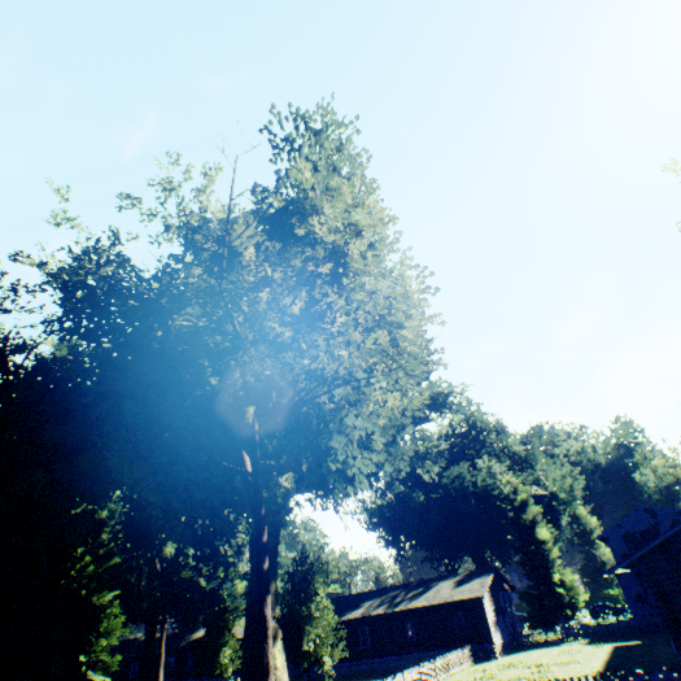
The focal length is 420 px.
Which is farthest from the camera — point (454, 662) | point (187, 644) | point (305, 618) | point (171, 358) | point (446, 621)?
point (187, 644)

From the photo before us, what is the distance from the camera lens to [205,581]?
52638 mm

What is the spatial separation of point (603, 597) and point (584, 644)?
41177 mm

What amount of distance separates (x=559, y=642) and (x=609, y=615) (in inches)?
1095

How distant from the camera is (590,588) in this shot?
71.9 metres

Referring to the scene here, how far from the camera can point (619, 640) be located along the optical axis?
34796mm

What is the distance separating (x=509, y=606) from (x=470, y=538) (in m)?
8.98

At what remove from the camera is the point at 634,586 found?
125 feet

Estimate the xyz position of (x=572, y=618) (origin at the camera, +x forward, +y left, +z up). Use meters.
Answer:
(41.93, -22.95, -27.04)

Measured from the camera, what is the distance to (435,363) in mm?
41451

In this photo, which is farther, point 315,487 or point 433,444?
point 433,444

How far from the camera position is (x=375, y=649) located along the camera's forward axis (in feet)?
138

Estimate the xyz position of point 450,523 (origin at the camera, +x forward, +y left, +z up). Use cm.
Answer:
(5785, -1519, -2457)

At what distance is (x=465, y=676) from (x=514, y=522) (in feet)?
63.6

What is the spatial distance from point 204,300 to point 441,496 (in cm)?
4731

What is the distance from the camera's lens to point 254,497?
1576 centimetres

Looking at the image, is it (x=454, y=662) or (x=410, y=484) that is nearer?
(x=454, y=662)

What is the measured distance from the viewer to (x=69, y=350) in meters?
34.2

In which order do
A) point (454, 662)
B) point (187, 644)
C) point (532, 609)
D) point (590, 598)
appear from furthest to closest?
point (590, 598), point (187, 644), point (532, 609), point (454, 662)

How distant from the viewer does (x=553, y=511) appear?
5953 cm

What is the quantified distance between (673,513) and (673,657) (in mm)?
27501

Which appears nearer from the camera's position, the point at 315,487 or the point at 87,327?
the point at 87,327

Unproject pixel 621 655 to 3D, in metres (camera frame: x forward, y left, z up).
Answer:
(27.93, -18.49, -20.44)
